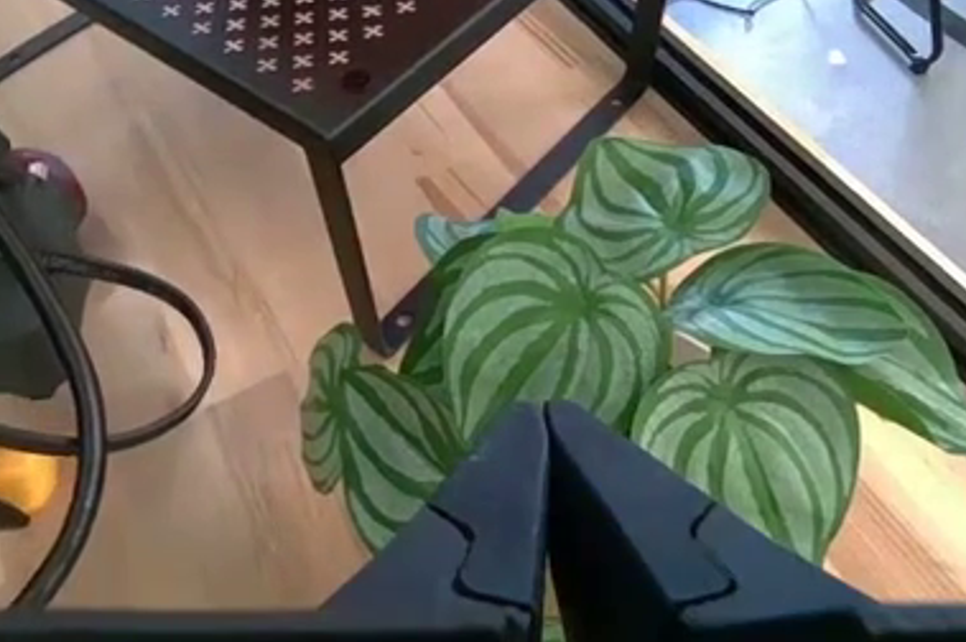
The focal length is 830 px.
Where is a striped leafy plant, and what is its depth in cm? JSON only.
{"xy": [666, 340], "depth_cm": 19.6}
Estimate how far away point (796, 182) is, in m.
0.382
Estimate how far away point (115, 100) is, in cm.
45.9
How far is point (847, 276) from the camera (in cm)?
20.8
